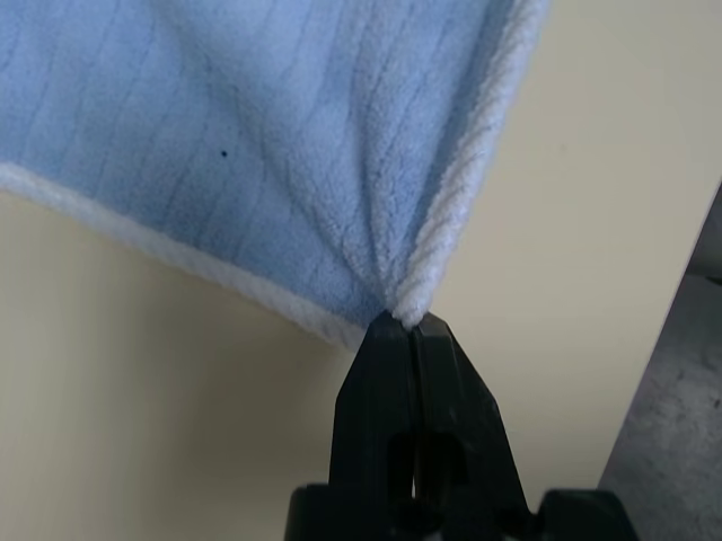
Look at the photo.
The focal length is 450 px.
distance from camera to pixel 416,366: 9.1 cm
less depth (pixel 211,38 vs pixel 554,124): Pixel 211,38
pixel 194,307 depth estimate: 16.1 cm
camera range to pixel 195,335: 16.3 cm
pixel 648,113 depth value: 17.9 cm
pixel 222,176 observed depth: 13.0 cm
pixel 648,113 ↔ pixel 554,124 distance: 4.2 cm
